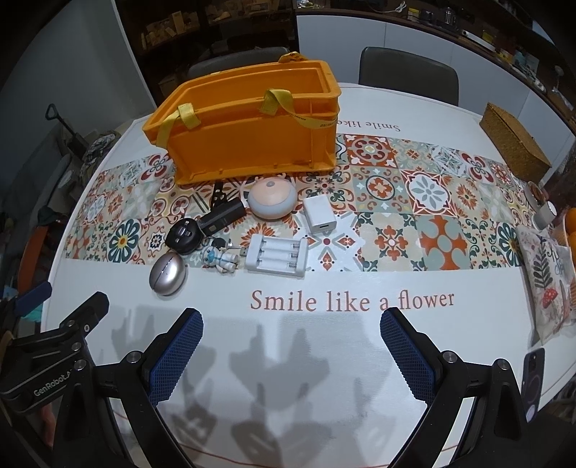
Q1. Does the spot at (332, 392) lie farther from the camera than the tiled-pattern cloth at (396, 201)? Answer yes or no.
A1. no

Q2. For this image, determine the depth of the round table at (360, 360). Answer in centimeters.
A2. Roughly 22.6 centimeters from the viewpoint.

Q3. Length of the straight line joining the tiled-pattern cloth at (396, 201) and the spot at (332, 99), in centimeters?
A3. Around 18.4 centimeters, point to point.

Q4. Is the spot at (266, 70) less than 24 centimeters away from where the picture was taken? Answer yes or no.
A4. no

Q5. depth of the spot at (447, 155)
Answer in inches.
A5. About 14.4 inches.

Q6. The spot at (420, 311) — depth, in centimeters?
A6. Approximately 24.2 centimeters.

